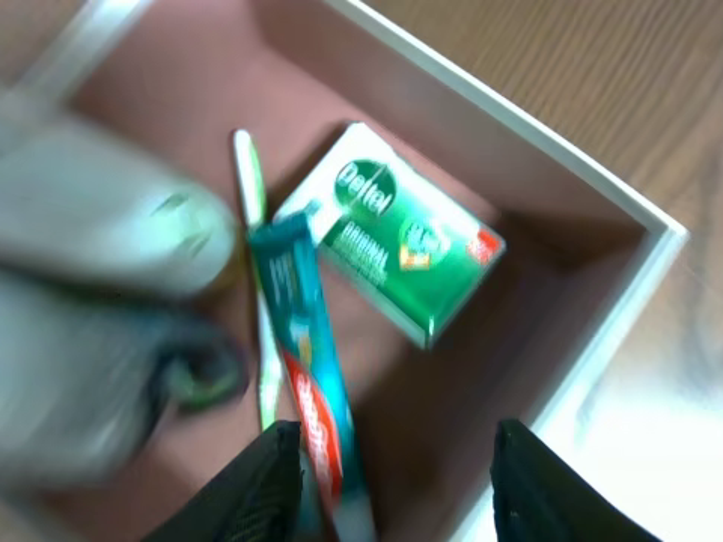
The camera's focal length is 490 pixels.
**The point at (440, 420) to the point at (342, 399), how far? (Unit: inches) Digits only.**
1.9

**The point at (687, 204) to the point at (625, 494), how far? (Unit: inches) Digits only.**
5.5

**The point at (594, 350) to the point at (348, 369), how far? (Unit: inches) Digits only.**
4.8

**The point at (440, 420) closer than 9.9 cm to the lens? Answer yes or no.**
No.

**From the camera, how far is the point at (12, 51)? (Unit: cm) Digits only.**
26.1

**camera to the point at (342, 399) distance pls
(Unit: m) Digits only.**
0.209

